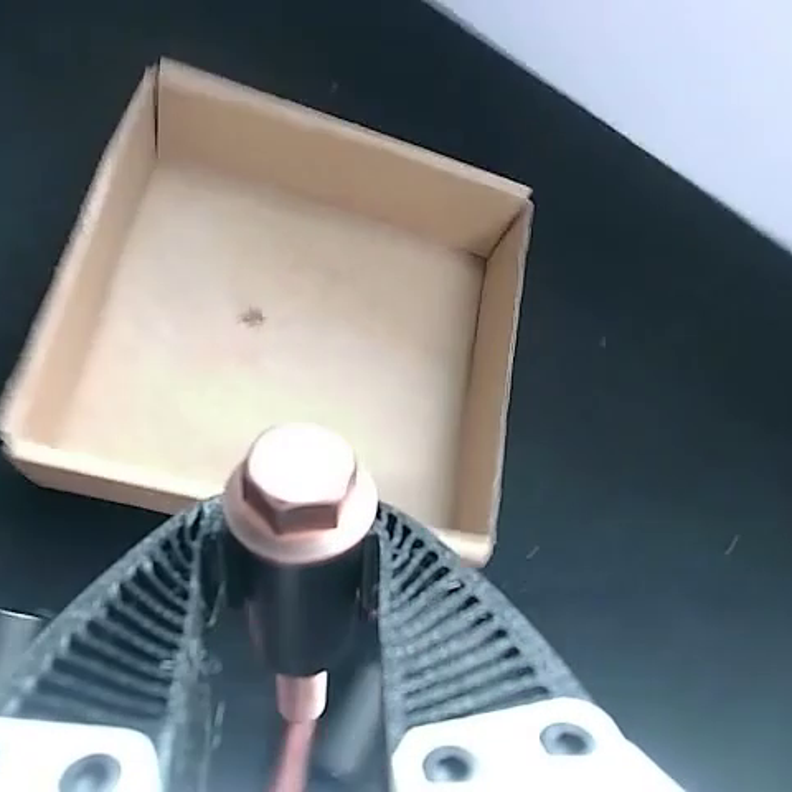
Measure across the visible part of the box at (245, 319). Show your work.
Actual size: about 16.1 cm
Opposite edges: (63, 257), (507, 409)
Size in the image = sqrt((507 - 63)^2 + (409 - 257)^2) = 469 px
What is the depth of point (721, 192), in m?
0.373
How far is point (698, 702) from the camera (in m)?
0.285
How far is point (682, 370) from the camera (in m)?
0.338
